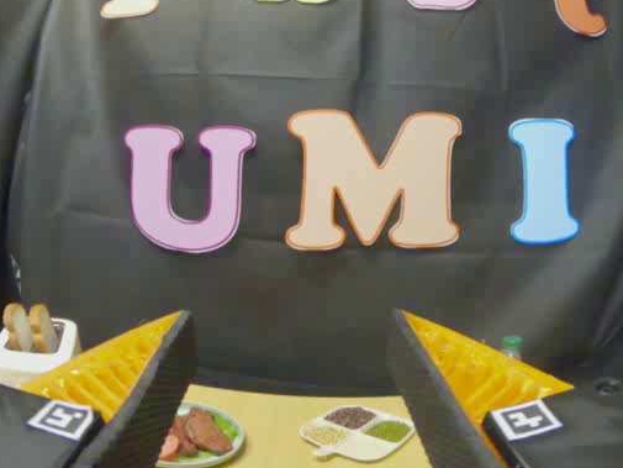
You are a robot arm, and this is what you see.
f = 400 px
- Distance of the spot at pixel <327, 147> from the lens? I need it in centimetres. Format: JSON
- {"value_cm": 83.4}
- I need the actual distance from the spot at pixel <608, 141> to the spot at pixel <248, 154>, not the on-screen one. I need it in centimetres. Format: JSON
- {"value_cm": 85.3}
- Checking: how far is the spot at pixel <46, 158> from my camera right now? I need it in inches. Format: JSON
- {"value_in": 33.6}
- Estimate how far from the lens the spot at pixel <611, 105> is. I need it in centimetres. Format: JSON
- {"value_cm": 73.9}
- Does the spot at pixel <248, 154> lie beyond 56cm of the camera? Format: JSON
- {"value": true}
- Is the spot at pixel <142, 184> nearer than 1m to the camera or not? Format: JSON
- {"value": true}
